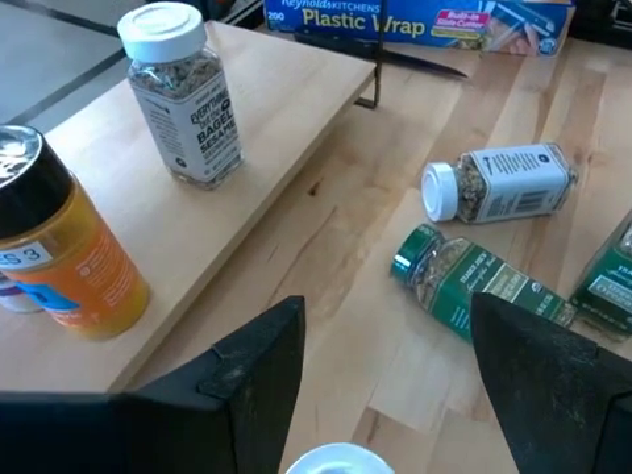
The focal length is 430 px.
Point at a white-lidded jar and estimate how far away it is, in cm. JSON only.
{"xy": [177, 74], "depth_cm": 23.2}
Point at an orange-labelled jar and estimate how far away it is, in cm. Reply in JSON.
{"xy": [1, 186], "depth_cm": 14.8}
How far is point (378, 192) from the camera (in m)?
0.36
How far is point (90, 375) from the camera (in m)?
0.22
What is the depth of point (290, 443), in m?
0.24
